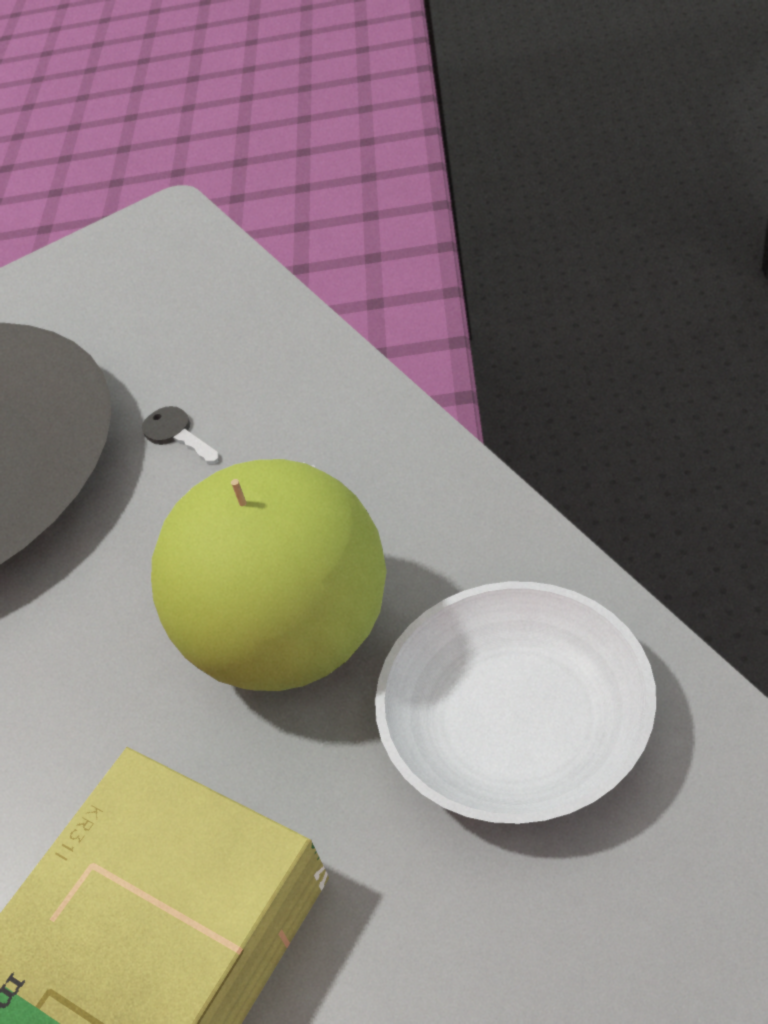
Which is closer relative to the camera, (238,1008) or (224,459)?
(238,1008)

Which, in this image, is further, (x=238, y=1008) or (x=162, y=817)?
(x=162, y=817)

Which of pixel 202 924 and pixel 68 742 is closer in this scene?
pixel 202 924

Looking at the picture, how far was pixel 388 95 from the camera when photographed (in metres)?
0.66

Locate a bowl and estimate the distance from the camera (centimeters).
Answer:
(515,702), 37.3 centimeters

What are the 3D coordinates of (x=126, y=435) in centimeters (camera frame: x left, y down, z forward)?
(11.5, -3.4, 49.8)

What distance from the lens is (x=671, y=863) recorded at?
1.093ft

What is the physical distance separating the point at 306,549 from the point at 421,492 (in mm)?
108

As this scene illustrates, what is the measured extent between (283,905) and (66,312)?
35.2 centimetres

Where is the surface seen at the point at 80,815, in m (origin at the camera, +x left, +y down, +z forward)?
(0.093, 0.093, 0.342)

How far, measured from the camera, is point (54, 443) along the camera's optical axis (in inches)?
19.27

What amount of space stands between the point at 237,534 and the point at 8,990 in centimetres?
14.4

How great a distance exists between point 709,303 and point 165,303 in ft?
4.97

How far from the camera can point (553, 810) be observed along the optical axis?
0.33 metres

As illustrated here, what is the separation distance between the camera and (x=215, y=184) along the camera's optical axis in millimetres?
625

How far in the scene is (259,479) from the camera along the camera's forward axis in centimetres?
36.4

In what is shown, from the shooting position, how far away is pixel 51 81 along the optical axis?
74.3 cm

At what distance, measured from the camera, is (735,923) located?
0.32 meters
